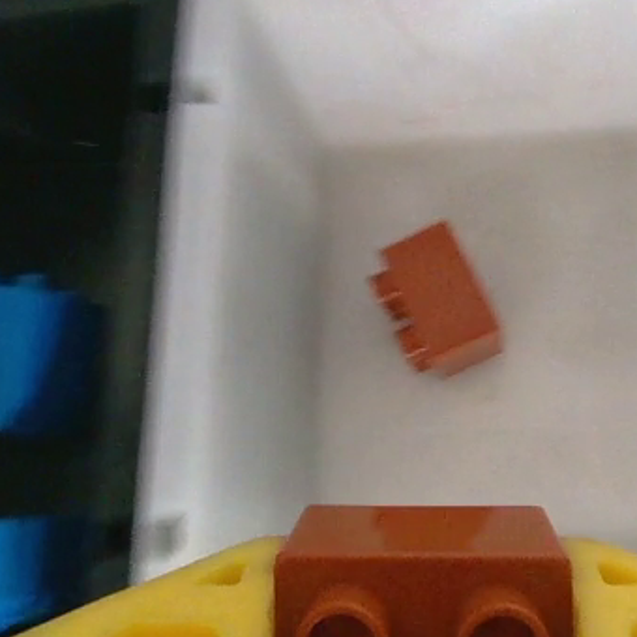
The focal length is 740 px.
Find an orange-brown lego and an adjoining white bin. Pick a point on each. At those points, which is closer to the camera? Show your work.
Orange-brown lego: pixel (426, 617), depth ~ 7.2 cm
Adjoining white bin: pixel (562, 87), depth ~ 20.0 cm
Comparison: 7.2 < 20.0
Closer: orange-brown lego
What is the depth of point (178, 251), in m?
0.145
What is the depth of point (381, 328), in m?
0.213
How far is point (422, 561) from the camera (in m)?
0.072
